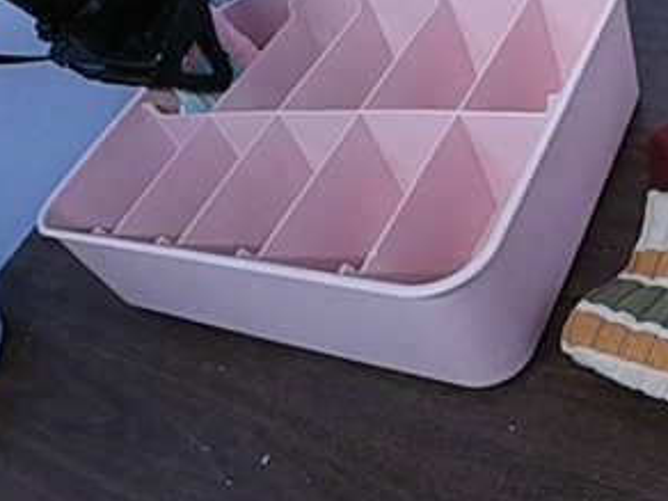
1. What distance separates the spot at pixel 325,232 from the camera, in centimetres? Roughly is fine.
37 centimetres.
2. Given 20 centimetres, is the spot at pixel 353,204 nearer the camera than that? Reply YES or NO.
NO
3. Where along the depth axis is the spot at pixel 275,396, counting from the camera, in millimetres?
Close to 388 millimetres.
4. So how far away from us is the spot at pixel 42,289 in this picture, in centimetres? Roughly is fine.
It's roughly 57 centimetres from the lens.
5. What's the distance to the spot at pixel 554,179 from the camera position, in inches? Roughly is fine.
I'd estimate 12 inches.
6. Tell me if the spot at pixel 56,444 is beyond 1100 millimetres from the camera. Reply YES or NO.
NO
